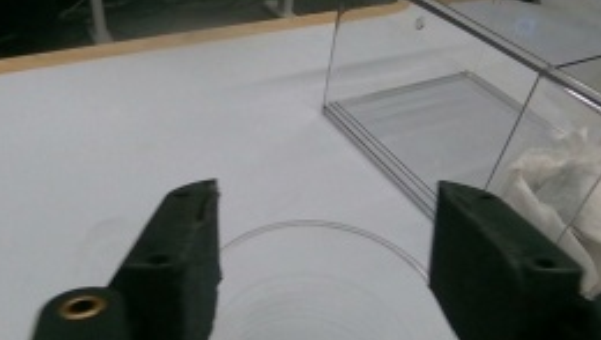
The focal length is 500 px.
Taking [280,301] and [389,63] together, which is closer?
[280,301]

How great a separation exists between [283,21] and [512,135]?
0.302 metres

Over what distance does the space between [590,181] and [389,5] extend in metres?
0.136

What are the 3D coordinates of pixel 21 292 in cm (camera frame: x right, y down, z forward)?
(-12.8, 5.6, 22.0)

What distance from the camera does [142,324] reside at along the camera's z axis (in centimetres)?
7.1

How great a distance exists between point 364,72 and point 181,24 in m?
1.736

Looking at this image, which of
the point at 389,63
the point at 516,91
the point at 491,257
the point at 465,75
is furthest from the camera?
the point at 389,63

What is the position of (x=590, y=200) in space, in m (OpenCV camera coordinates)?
(0.129, 0.014, 0.229)

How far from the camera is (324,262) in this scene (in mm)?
152

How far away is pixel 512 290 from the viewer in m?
0.074

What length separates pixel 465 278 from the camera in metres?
0.087

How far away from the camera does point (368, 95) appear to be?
31.5 cm

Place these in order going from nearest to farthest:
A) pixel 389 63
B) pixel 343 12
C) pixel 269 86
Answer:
pixel 389 63 → pixel 343 12 → pixel 269 86

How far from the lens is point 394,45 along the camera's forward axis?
0.283m

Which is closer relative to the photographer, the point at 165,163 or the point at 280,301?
the point at 280,301

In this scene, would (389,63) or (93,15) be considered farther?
(93,15)

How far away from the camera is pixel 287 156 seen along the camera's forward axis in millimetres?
322

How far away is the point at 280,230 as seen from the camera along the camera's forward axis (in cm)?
14.5

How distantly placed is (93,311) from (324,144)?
27.9cm

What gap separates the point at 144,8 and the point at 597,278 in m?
2.028

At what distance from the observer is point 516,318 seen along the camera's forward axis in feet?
0.238

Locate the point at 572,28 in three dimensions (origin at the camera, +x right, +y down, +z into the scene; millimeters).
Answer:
(181, -94, 345)

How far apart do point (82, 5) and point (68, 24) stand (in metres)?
0.094
